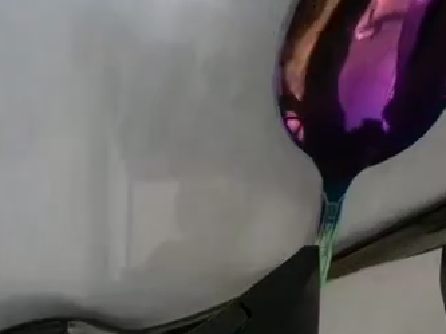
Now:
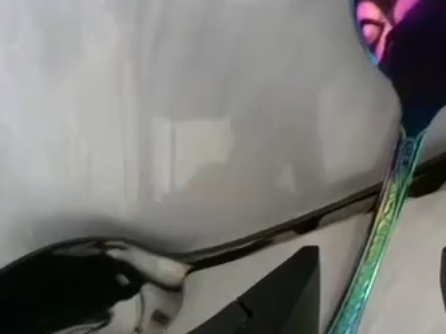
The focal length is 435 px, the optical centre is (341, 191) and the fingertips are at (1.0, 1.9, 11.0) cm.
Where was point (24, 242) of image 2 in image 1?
out of view
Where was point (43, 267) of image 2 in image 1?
out of view
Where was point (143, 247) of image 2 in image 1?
[101, 325]
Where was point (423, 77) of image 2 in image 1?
[337, 150]
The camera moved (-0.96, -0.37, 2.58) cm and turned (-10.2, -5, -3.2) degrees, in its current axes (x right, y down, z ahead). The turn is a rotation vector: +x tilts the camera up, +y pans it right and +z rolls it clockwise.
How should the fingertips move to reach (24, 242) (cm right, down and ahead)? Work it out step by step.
In image 1: out of view, so can't triangulate
Depth ≈ 14.0 cm
Right of the camera = (x - centre x) * depth / focal length = (24 - 341) * 14.0 / 435 = -10.2 cm
Down from the camera = (y - centre y) * depth / focal length = (242 - 191) * 14.0 / 435 = 1.6 cm
Offset = (right, down, depth) - fingertips = (-10.2, 1.6, 14.0) - (1.0, 1.9, 11.0) = (-11.2, -0.3, 3.0) cm
Between the fingers? no
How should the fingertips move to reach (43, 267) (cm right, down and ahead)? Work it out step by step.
In image 1: out of view, so can't triangulate
Depth ≈ 12.6 cm
Right of the camera = (x - centre x) * depth / focal length = (43 - 341) * 12.6 / 435 = -8.6 cm
Down from the camera = (y - centre y) * depth / focal length = (267 - 191) * 12.6 / 435 = 2.2 cm
Offset = (right, down, depth) - fingertips = (-8.6, 2.2, 12.6) - (1.0, 1.9, 11.0) = (-9.6, 0.3, 1.6) cm
Between the fingers? no
